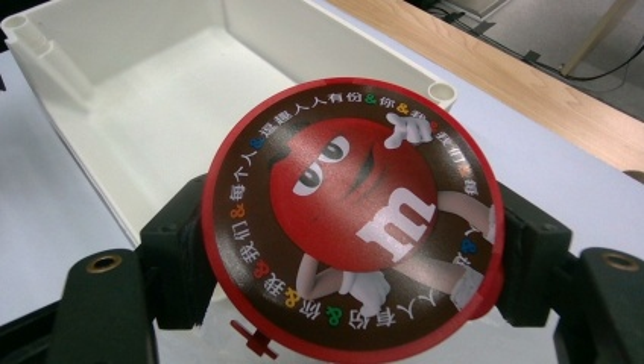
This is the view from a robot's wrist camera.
**Question:** From where this photo was taken, how far away is the round red candy tin at pixel (x=350, y=211)?
[A] 76 mm [B] 131 mm
**Answer:** [A] 76 mm

**Question:** Find the distance between the surface at (x=296, y=203) and the camera.
[A] 43 mm [B] 137 mm [C] 77 mm
**Answer:** [C] 77 mm

**Question:** Which of the surface at (x=552, y=255) and the surface at (x=511, y=93) is at the greater distance from the camera?
[A] the surface at (x=511, y=93) [B] the surface at (x=552, y=255)
**Answer:** [A] the surface at (x=511, y=93)

**Question:** For the surface at (x=176, y=208) and the surface at (x=81, y=34), which is farther from the camera?
[A] the surface at (x=81, y=34) [B] the surface at (x=176, y=208)
**Answer:** [A] the surface at (x=81, y=34)

**Question:** From where this photo was taken, how far away is the surface at (x=313, y=251)?
[A] 166 mm [B] 72 mm [C] 109 mm
**Answer:** [B] 72 mm

